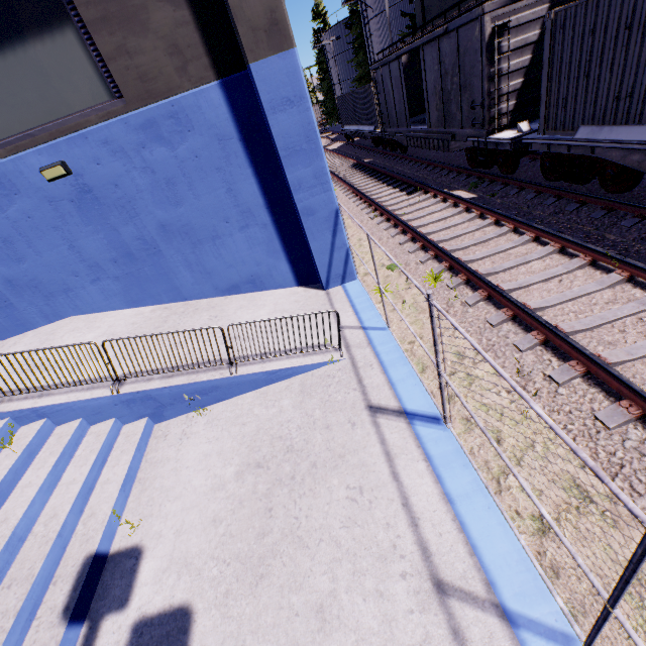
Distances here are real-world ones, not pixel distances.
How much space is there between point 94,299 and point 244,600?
794cm

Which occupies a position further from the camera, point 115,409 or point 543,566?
point 115,409

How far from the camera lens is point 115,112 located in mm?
6523

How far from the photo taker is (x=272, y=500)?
436cm

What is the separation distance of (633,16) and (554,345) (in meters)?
6.71

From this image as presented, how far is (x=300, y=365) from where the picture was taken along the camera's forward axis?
616 centimetres

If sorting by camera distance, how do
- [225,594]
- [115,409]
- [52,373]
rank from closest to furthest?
1. [225,594]
2. [115,409]
3. [52,373]

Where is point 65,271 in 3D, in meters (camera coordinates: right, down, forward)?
(-6.33, -1.28, 7.93)

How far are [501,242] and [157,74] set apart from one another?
834 centimetres

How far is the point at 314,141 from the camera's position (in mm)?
6914

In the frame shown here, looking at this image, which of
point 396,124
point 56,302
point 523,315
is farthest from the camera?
point 396,124

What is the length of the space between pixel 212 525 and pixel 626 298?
287 inches

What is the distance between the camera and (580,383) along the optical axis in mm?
4348

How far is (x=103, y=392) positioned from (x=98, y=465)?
126 cm

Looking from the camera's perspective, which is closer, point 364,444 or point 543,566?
point 543,566

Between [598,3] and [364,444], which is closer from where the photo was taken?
[364,444]

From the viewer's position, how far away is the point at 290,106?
21.4ft

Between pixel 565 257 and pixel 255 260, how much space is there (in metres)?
7.08

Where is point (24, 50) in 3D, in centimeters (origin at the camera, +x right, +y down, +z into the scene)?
(-550, -502, 596)

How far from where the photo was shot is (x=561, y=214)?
8.37 meters

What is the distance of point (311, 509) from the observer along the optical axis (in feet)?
13.5

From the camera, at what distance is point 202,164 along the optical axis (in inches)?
285

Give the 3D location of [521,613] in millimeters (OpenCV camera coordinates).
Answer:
(1739, 2544, 2832)
